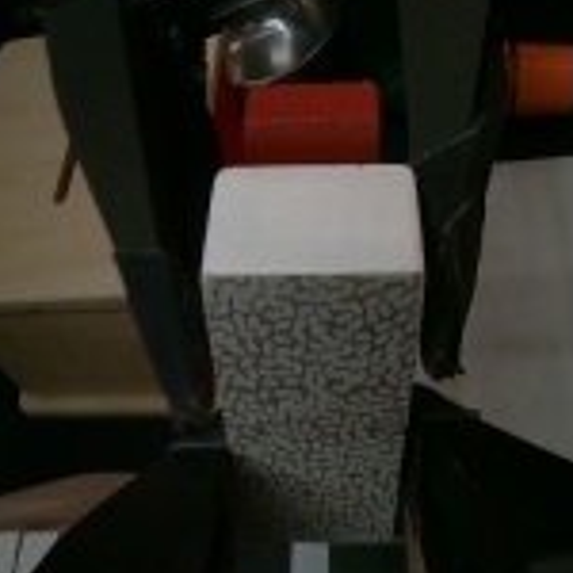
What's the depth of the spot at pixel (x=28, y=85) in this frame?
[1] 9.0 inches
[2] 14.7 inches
[2]
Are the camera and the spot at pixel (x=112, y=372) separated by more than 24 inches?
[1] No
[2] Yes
[1]
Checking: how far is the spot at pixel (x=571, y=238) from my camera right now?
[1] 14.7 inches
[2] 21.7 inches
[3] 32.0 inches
[1]
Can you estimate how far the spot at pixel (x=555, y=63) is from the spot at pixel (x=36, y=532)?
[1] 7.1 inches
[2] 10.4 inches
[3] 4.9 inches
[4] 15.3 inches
[4]
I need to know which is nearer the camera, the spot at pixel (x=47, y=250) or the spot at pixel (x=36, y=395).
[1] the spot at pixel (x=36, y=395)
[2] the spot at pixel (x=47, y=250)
[2]
